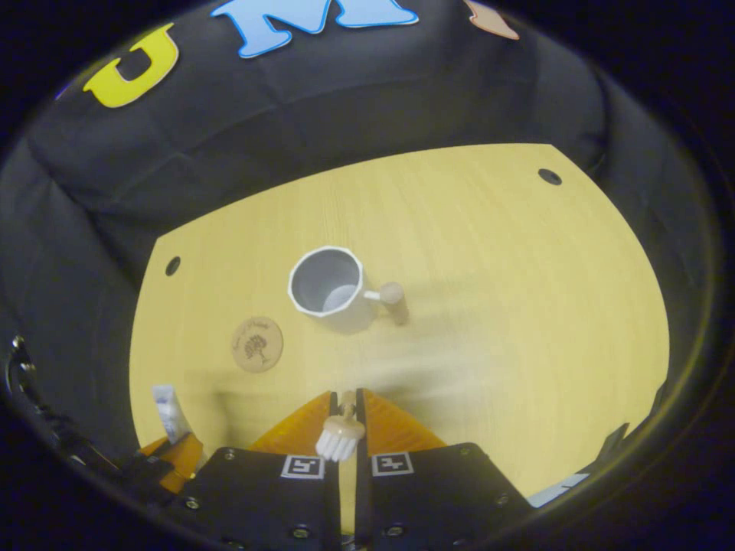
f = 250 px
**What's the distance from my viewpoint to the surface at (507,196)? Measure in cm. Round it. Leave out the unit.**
39

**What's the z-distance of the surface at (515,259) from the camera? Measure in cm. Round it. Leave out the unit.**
33

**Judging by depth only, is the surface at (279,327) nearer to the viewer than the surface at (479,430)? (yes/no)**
no

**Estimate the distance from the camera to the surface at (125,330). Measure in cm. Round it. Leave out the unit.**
62

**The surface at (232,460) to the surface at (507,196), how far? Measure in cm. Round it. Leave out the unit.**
51

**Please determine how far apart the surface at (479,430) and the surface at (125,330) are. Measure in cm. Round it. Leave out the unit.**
116

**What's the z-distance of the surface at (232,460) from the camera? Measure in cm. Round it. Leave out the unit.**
5

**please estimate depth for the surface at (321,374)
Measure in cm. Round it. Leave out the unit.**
30

